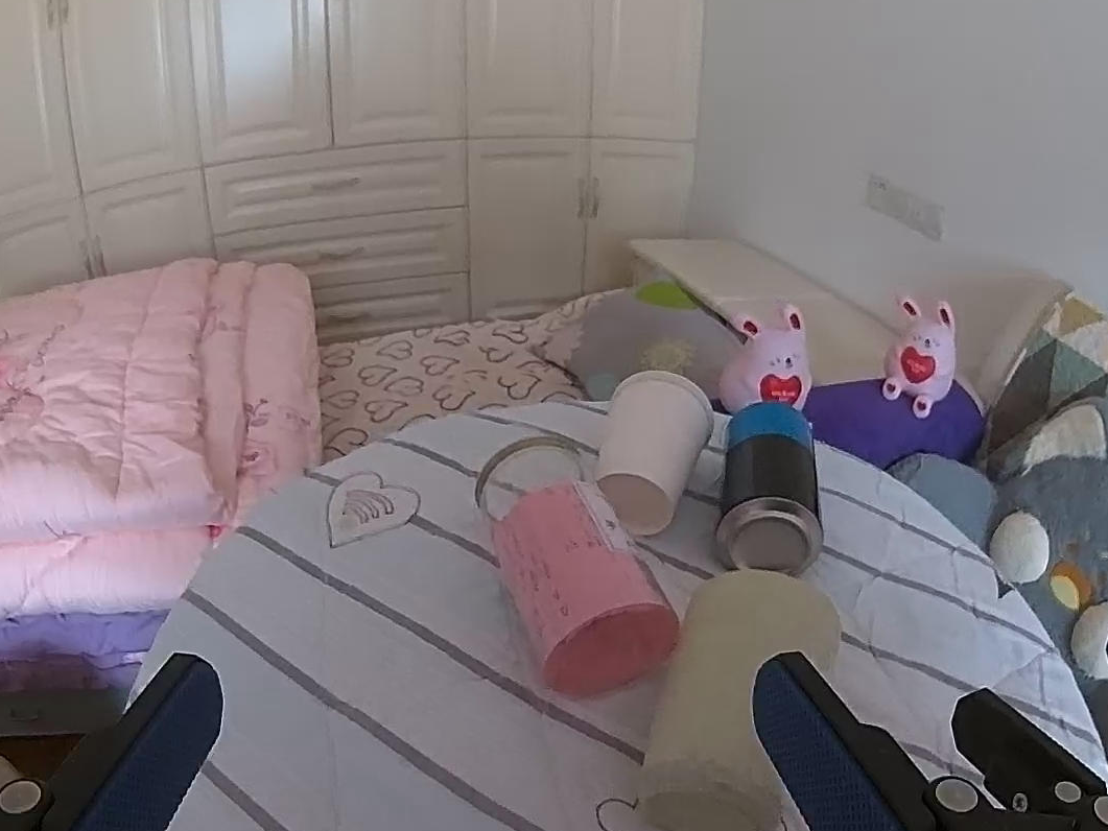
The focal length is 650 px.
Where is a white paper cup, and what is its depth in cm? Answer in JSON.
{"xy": [656, 438], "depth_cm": 37.0}
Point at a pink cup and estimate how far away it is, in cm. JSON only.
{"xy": [598, 622], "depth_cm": 25.8}
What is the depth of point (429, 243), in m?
1.852
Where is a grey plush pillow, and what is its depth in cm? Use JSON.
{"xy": [633, 330], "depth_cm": 127.1}
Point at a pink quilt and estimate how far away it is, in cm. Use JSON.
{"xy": [70, 448], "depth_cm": 72.4}
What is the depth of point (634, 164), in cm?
184.8
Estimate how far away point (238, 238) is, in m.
1.695
